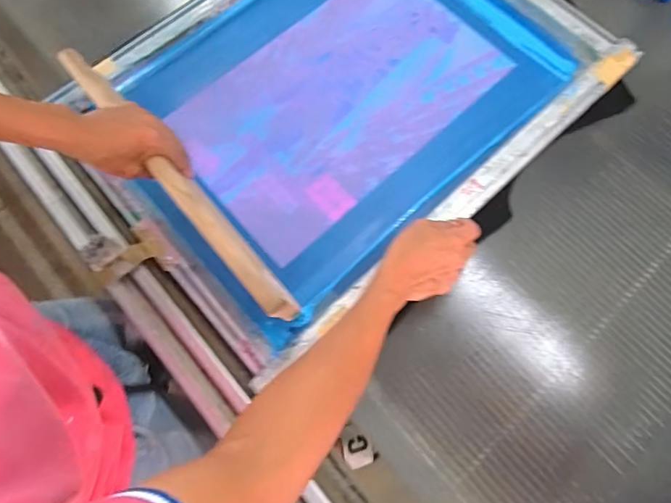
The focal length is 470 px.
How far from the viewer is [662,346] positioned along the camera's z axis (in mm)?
572

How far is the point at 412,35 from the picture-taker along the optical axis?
2.406 feet

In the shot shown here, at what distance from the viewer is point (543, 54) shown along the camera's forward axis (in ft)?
2.283

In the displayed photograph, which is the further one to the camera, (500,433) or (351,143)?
(351,143)

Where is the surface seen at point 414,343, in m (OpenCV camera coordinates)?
(0.106, 0.119, 0.612)

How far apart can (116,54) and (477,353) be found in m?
0.675

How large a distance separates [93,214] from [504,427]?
60.7 cm

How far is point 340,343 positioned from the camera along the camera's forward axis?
463 mm

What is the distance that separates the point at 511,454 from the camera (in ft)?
1.862

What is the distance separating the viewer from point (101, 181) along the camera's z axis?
2.244ft

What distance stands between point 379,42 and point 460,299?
1.394ft

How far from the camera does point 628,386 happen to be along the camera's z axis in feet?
1.860

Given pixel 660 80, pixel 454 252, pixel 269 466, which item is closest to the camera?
pixel 269 466

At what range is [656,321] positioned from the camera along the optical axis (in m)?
0.581

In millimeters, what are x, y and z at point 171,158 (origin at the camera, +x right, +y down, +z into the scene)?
(-196, -116, 592)

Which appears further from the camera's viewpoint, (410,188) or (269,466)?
(410,188)

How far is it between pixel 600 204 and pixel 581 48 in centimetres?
26.1

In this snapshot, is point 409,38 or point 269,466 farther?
point 409,38

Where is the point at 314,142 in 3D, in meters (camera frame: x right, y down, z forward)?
(-0.028, -0.166, 0.705)

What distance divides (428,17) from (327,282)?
46.8 cm

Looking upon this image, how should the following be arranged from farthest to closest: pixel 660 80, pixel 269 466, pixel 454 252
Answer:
pixel 660 80, pixel 454 252, pixel 269 466

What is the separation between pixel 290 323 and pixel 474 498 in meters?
0.309

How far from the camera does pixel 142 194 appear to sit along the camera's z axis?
0.671 meters
